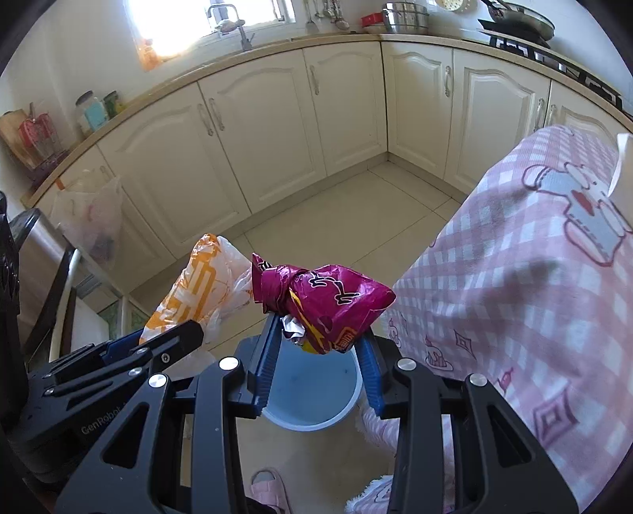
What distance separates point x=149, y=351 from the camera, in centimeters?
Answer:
About 9.2 cm
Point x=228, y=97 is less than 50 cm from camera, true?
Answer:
No
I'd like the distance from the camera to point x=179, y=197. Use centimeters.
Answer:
About 86.6 cm
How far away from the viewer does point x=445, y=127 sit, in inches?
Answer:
About 34.0 in
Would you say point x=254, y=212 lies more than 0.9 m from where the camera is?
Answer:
Yes
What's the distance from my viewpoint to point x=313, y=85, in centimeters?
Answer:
About 84.3 cm
